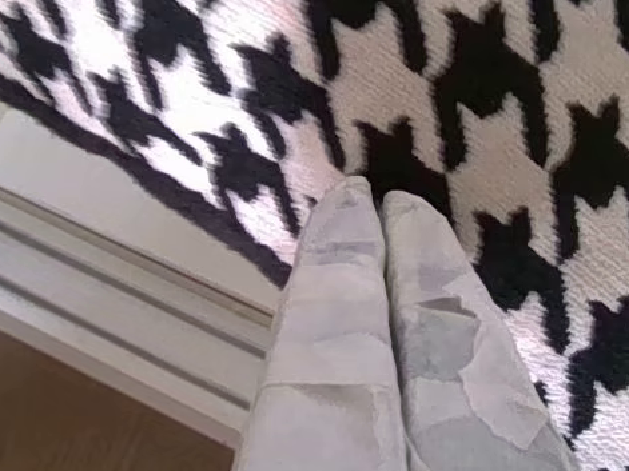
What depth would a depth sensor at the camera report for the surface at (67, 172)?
0.706 m

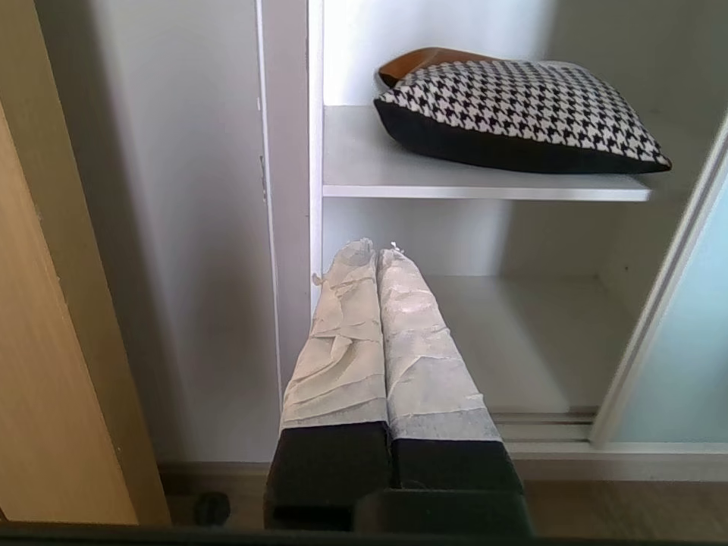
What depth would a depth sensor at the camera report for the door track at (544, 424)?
0.952 m

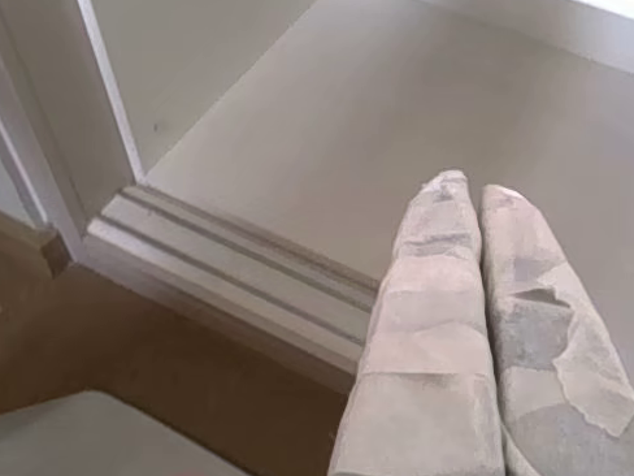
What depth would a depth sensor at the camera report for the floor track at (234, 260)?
0.968 m

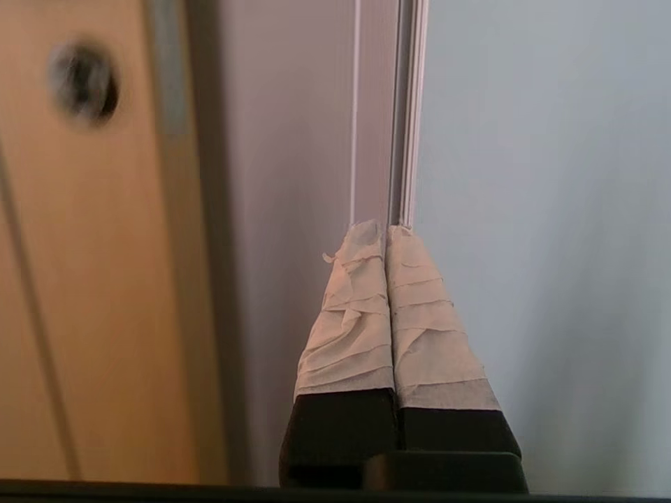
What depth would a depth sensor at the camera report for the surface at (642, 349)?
0.630 m

